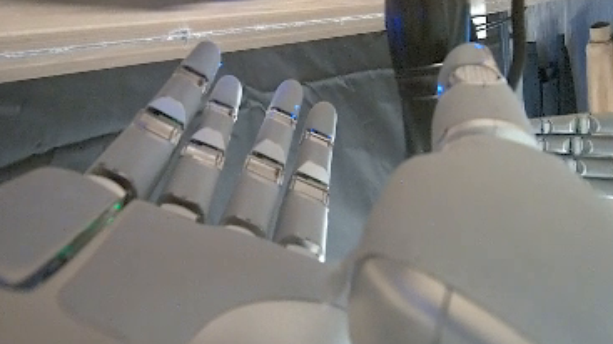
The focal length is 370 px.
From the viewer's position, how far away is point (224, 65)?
57.9 centimetres

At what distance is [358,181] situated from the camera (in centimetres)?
78.7

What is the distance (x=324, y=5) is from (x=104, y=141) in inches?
15.23

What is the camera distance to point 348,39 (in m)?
0.743

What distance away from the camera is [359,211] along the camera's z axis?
0.801 meters

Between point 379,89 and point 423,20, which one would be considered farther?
point 379,89

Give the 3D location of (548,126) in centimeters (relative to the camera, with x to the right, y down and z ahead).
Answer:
(25.6, -4.7, 42.7)

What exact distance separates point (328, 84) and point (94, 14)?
1.902 ft

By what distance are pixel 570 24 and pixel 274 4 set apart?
1.989 metres

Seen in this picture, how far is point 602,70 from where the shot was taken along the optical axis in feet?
5.483

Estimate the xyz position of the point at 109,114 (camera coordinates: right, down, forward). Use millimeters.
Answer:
(-280, -76, 494)

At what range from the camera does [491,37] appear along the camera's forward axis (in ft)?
3.256

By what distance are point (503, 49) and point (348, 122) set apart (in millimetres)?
544

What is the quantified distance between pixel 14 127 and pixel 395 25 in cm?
49.4

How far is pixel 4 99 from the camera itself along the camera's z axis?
16.64 inches

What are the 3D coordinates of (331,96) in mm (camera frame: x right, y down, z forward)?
(45, -138, 722)

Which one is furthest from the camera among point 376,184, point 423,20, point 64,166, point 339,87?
point 376,184

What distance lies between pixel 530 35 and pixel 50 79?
2.078m

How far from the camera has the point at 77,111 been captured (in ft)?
1.543

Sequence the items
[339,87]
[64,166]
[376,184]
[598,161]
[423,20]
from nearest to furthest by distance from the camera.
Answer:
[423,20] < [598,161] < [64,166] < [339,87] < [376,184]

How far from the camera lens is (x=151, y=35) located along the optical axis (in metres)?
0.259

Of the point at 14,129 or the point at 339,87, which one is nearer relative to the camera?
the point at 14,129
